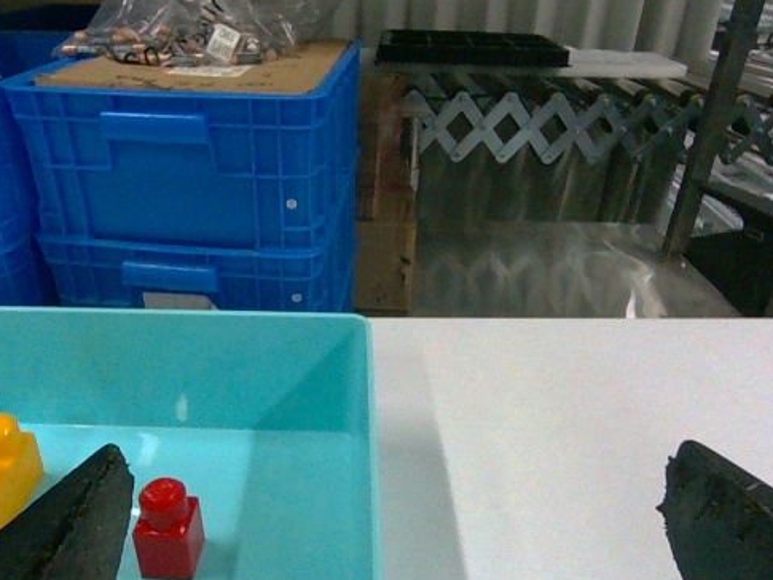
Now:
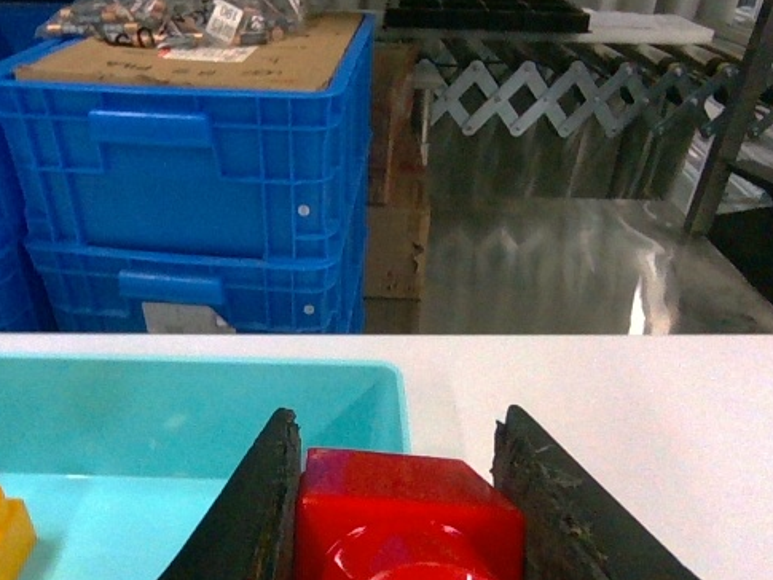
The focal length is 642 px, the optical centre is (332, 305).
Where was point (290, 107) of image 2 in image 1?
[279, 108]
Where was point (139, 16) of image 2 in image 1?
[146, 38]
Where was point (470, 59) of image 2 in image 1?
[457, 91]
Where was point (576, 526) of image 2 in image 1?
on the gripper
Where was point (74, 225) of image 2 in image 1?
[82, 219]
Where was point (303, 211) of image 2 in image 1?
[291, 204]
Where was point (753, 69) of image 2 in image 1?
[719, 96]
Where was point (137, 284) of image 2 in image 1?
[139, 273]
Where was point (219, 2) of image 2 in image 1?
[218, 26]
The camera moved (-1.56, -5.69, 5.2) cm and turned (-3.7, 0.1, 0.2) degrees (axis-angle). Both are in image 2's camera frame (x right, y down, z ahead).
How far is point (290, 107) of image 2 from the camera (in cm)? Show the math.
Same point in image 1: (279, 108)
Lens distortion: small
With the camera's turn undone = (279, 108) rotated by (3.7, -0.1, -0.2) degrees = (276, 62)
Shift in y = 62 − 107 = -45 px
Pixels from centre = 62 − 305 = -243 px
Depth = (focal length × move down − pixels from centre × move ahead) ÷ shift = (642 × (-5.69) − (-243) × 5.2) ÷ (-45) = (-3652.98 − (-1263.6)) ÷ (-45) = -2389.38 ÷ (-45) = 53.1 cm
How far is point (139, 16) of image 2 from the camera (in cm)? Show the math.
Same point in image 1: (146, 38)
Lens distortion: small
With the camera's turn undone = (146, 38) rotated by (3.7, -0.1, -0.2) degrees = (138, -12)
Shift in y = -12 − 16 = -28 px
Pixels from centre = -12 − 305 = -317 px
Depth = (focal length × move down − pixels from centre × move ahead) ÷ shift = (642 × (-5.69) − (-317) × 5.2) ÷ (-28) = (-3652.98 − (-1648.4)) ÷ (-28) = -2004.58 ÷ (-28) = 71.6 cm
